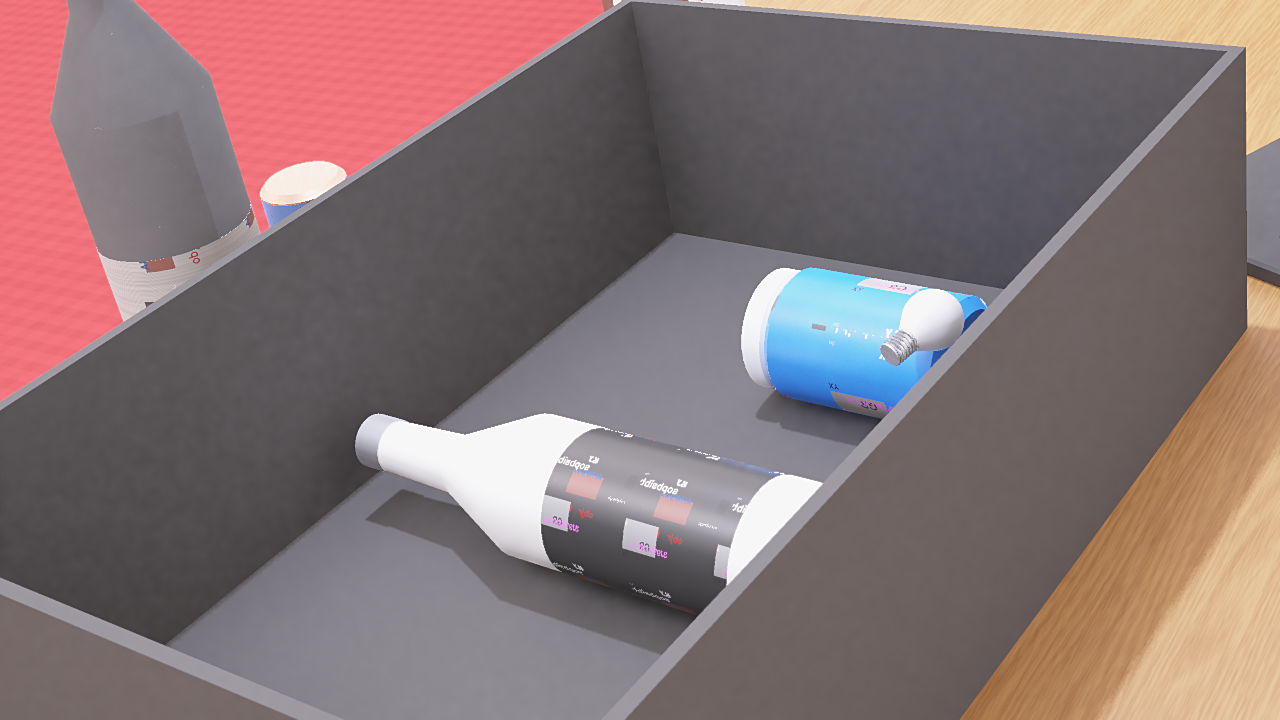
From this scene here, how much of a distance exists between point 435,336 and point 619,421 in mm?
120

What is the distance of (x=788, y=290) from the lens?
1003 mm

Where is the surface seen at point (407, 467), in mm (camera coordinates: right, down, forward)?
(-124, 57, 978)

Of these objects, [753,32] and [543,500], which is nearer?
[543,500]

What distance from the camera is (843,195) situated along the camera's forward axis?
1144 mm

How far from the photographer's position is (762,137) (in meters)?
1.16

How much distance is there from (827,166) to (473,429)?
276 mm

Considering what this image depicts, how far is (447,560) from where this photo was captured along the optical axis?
96.7 centimetres

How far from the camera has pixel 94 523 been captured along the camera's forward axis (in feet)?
2.94

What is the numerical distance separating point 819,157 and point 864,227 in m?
0.05

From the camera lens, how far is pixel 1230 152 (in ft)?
3.13

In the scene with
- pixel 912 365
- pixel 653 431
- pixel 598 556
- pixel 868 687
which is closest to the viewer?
pixel 868 687

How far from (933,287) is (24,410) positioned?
0.55 m

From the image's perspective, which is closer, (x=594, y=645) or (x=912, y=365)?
(x=594, y=645)

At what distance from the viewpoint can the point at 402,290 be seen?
1.04 m

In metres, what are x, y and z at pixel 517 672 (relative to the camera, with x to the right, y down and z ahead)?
(-0.059, 0.150, 0.879)

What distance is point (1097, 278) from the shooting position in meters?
0.84

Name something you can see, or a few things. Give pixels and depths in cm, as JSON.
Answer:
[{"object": "jar", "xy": [835, 338], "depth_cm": 97.6}]
